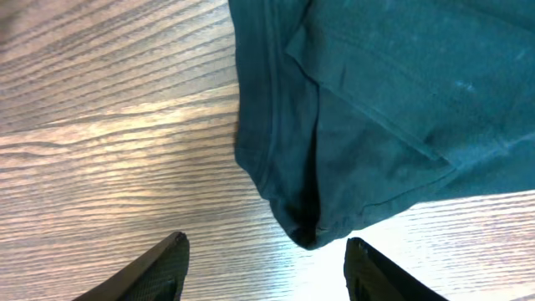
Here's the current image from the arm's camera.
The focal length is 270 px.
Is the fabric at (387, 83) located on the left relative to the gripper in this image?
no
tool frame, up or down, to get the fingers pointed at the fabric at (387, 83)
up
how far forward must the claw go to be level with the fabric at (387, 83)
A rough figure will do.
0.08 m
